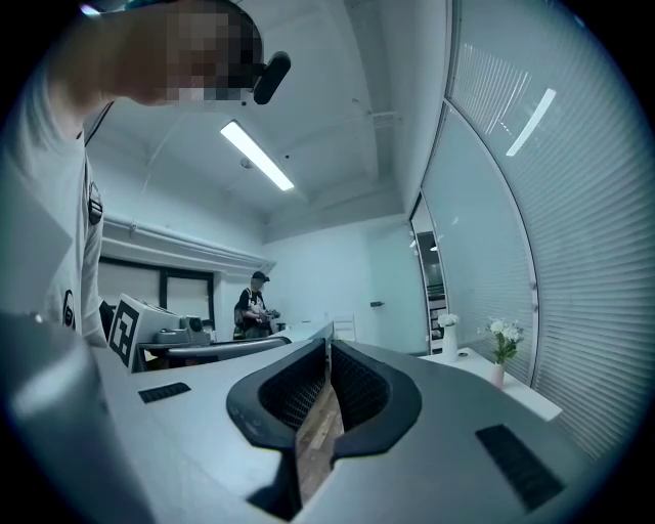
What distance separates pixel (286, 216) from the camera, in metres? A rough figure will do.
approx. 3.20 metres
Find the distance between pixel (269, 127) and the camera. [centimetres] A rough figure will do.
approx. 155 centimetres
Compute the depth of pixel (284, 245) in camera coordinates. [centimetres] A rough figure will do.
approx. 310 centimetres
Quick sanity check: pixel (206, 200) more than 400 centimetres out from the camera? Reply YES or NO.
NO
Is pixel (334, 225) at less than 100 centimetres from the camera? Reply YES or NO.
NO
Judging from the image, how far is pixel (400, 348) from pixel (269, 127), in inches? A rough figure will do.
approx. 148 inches
